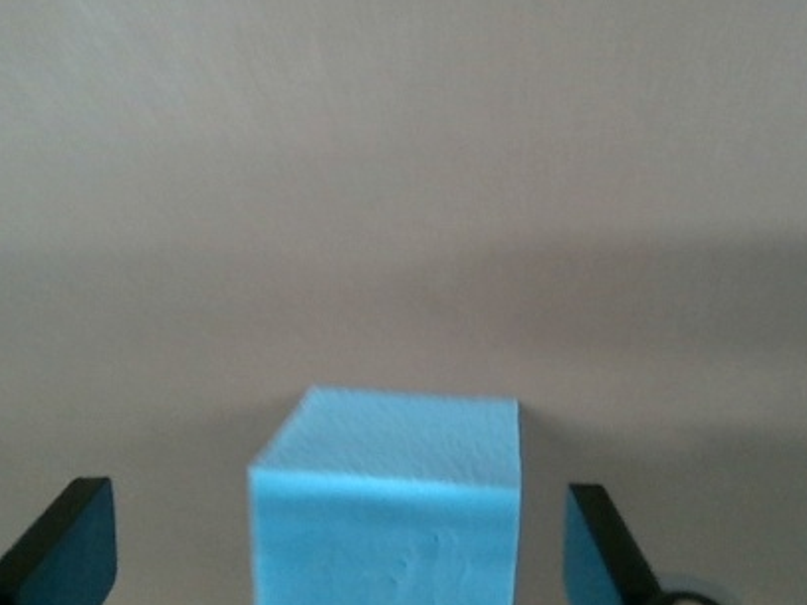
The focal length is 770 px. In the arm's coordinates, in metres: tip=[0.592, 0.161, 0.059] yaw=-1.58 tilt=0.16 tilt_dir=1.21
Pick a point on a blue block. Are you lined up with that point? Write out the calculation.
Blue block: at (383, 536)
Spot straight below the gripper: (349, 495)
Gap right in the picture ≈ 0.007 m
Gap up in the picture ≈ -0.009 m
Picture right, in the arm's axes = (cos(yaw), sin(yaw)) = (cos(-1.58), sin(-1.58)) = (-0.009, -1.000)
Picture up, in the arm's axes = (-sin(yaw), cos(yaw)) = (1.000, -0.009)
Move = gap right × picture right + gap up × picture up = 0.007 × (-0.009, -1.000) + (-0.009) × (1.000, -0.009) = (-0.009, -0.007) m
New position = tip + move = (0.592, 0.161) + (-0.009, -0.007) = (0.583, 0.154) m
Distance to move = √((-0.009)² + (-0.007)²) = 0.011 m
Lined up (within 0.02 m)? 0.011 < 0.02, so yes
